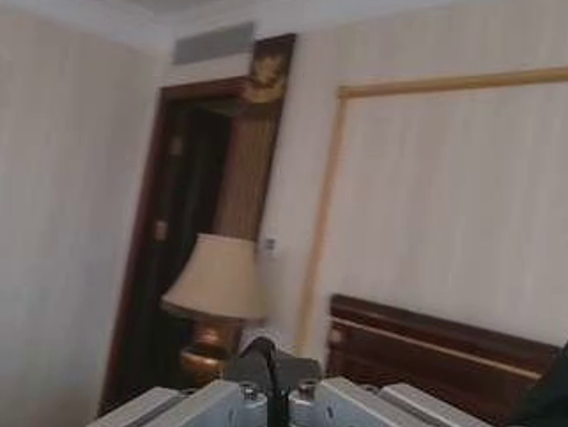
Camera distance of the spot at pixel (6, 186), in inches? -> 136.1 in
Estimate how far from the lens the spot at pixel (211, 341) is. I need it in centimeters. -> 276.4 cm
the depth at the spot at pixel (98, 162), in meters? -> 3.771 m
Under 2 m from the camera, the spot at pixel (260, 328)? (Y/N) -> N
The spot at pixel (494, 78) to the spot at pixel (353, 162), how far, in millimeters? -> 627 mm
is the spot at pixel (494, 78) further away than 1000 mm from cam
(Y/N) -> Y
